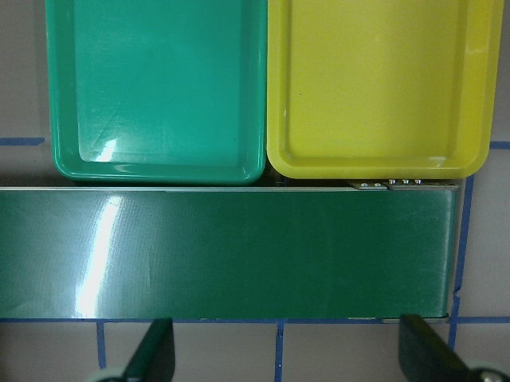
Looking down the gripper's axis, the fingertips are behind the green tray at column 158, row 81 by 305 millimetres.
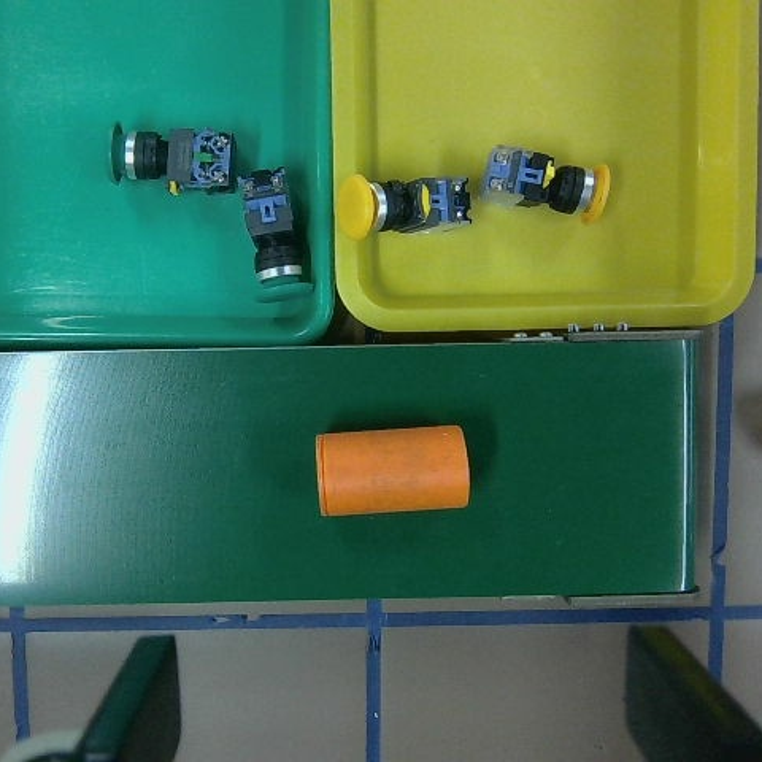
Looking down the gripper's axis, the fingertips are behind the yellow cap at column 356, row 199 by 291 millimetres.
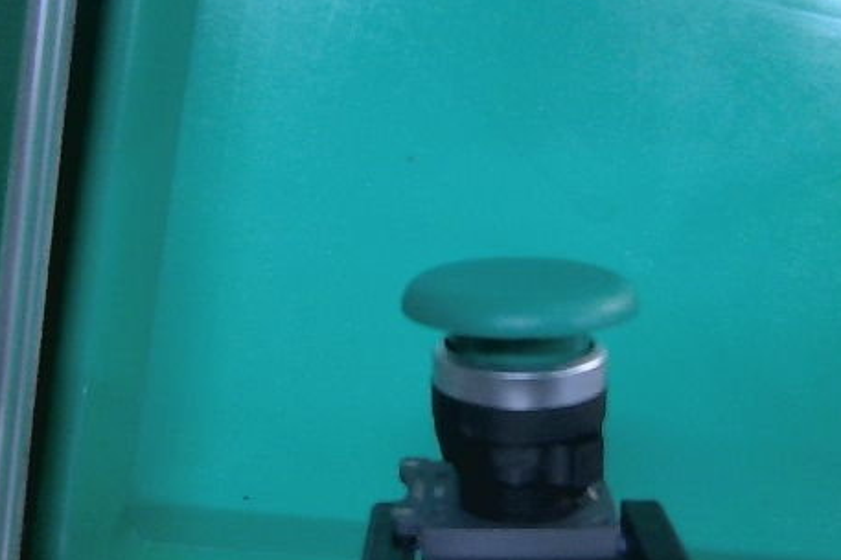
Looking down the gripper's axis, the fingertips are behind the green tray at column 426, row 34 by 115 millimetres.
